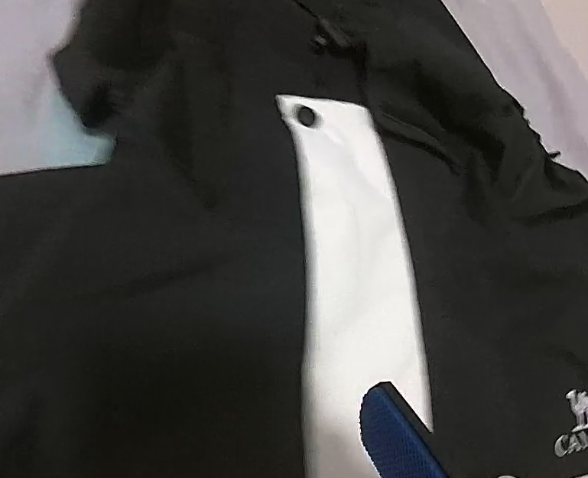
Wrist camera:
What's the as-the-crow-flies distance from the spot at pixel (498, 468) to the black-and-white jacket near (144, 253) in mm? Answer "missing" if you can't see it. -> 175 millimetres
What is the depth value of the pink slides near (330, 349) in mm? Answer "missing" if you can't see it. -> missing
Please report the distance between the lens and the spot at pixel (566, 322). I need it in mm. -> 207 millimetres
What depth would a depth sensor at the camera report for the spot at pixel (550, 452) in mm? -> 178 millimetres
